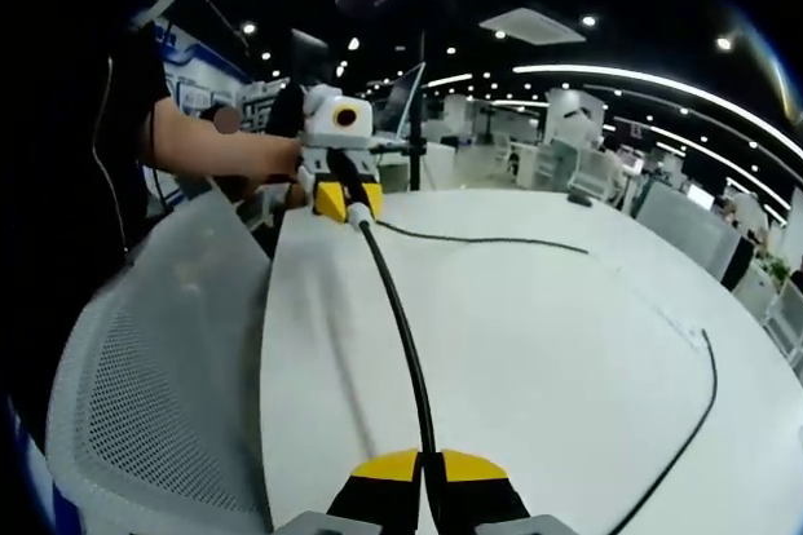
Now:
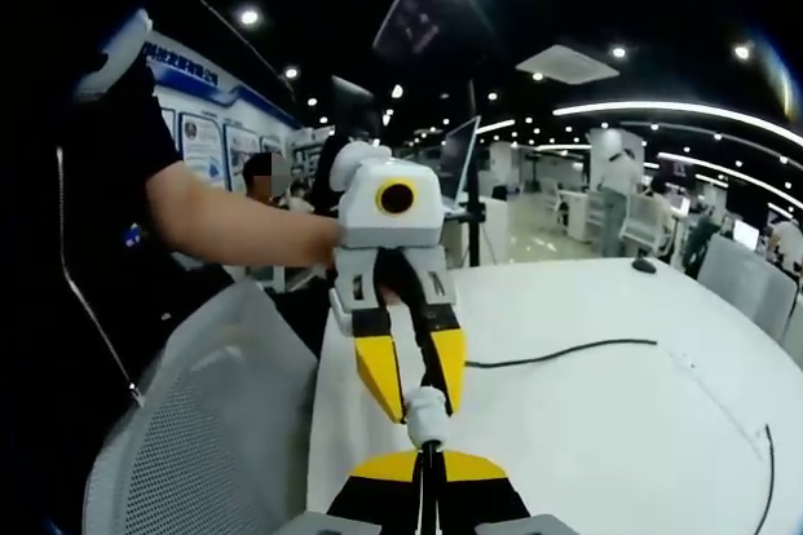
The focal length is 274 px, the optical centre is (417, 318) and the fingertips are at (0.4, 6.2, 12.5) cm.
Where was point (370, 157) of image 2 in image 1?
[329, 93]
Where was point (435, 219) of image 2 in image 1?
[368, 132]
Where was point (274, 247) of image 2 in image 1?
[247, 158]
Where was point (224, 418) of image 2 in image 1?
[192, 306]
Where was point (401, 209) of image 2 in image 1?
[348, 124]
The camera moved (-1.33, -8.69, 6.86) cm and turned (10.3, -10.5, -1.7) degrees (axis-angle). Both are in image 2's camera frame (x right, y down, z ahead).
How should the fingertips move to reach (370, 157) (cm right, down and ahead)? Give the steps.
In image 1: (329, 93)
Lens distortion: too large to triangulate
Depth by eye ≈ 17.8 cm
Right of the camera ≈ -3.6 cm
Down from the camera ≈ -12.1 cm
Offset = (right, down, depth) - fingertips = (-3.6, -12.1, 17.8) - (0.4, 6.2, 12.5) = (-4.0, -18.3, 5.3) cm
Between the fingers? no
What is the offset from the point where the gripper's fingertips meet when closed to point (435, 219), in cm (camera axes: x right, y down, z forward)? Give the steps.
In image 1: (368, 132)
Lens distortion: too large to triangulate
Depth by eye ≈ 19.1 cm
Right of the camera ≈ 1.3 cm
Down from the camera ≈ -7.3 cm
Offset = (right, down, depth) - fingertips = (1.3, -7.3, 19.1) - (0.4, 6.2, 12.5) = (0.9, -13.5, 6.6) cm
Between the fingers? no
